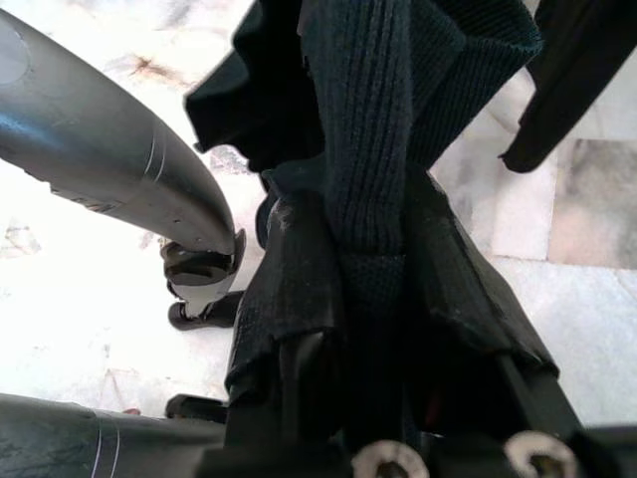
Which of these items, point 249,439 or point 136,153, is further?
point 136,153

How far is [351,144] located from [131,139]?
0.28 meters

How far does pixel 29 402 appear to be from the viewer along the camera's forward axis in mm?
242

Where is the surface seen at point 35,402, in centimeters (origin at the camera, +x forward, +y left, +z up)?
(24.6, 17.3, -10.3)

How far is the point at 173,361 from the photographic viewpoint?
74.5cm

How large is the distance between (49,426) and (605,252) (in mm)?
825

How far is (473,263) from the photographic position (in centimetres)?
6.1

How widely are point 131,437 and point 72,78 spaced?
247 millimetres

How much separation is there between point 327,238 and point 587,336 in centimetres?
78.7

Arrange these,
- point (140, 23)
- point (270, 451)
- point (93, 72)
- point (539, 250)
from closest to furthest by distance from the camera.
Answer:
point (270, 451) < point (93, 72) < point (539, 250) < point (140, 23)

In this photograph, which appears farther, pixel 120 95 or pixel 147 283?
pixel 147 283

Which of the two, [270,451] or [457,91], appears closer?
[270,451]

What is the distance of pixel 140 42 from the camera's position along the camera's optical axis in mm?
996

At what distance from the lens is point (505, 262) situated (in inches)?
29.08

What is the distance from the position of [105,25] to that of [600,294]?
4.116 ft

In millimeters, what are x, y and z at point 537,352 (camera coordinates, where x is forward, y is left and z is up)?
(68, -37, -20)

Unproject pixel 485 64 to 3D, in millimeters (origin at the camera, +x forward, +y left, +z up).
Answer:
(82, -34, 35)

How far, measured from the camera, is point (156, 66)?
3.157 feet

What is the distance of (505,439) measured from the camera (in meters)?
0.07

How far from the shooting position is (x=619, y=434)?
0.06m

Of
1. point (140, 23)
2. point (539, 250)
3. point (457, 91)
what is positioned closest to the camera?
point (457, 91)

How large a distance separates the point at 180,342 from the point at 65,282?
0.952 ft

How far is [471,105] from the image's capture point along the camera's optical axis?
8.9 centimetres
